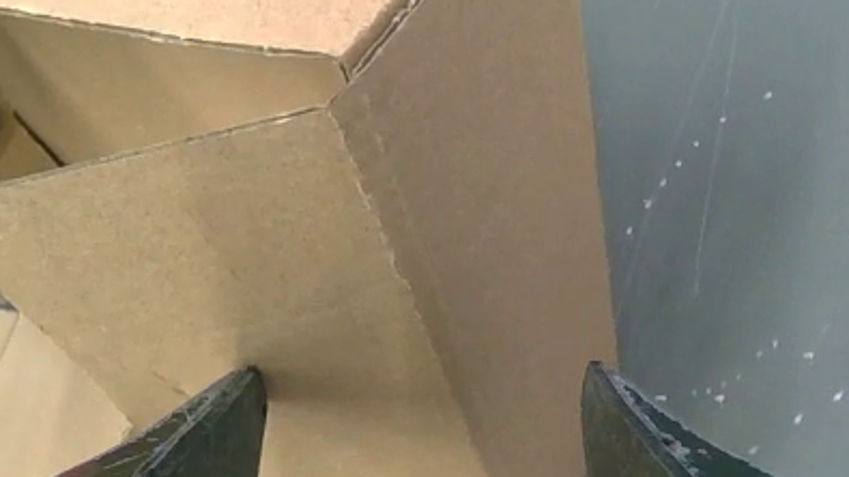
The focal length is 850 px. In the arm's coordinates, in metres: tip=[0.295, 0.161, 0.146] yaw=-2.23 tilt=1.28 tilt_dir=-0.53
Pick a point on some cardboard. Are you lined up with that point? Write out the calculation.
Cardboard: pixel (293, 52)
Where the gripper would land, going straight down: (439, 397)
Gap right in the picture ~ 0.009 m, ignoring height (the point only appears left of the landing spot because of the viewpoint)
Gap up in the picture ~ 0.028 m
Picture right, in the arm's axes = (cos(yaw), sin(yaw)) = (cos(-2.23), sin(-2.23)) = (-0.612, -0.790)
Picture up, in the arm's axes = (-sin(yaw), cos(yaw)) = (0.790, -0.612)
Move = gap right * picture right + gap up * picture up = 0.009 * (-0.612, -0.790) + 0.028 * (0.790, -0.612) = (0.017, -0.024) m
New position = tip + move = (0.295, 0.161) + (0.017, -0.024) = (0.312, 0.137) m
Distance to move = sqrt(0.017**2 + (-0.024)**2) = 0.029 m
Lined up (within 0.02 m)? 0.029 >= 0.02, so no
